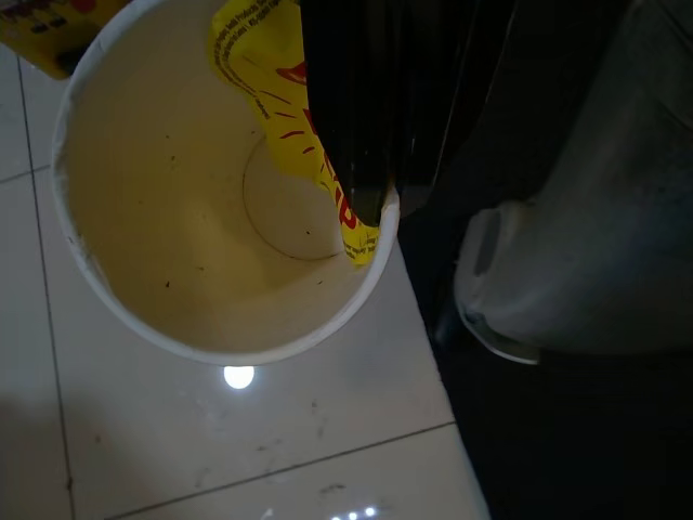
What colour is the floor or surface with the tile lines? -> The tiled surface is white.
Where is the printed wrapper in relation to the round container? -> The wrapper is partly inside the container, against its inner side.
What is the Euclidean distance between the surface at (126,300) and the paper cup located at (184,218)? -> 5.5 cm.
What's farther from the viewpoint: the surface at (266,199) or the surface at (227,465)? -> The surface at (227,465).
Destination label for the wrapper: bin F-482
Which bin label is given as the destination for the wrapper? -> The wrapper should go to bin F-482.
Who is nearer to the camera, the paper cup located at (184,218) or the surface at (197,358)? -> The surface at (197,358).
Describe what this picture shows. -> A dark gripper holds a yellow and red wrapper at the rim of an open white cup on a shiny tiled surface, with a grey object to the right.
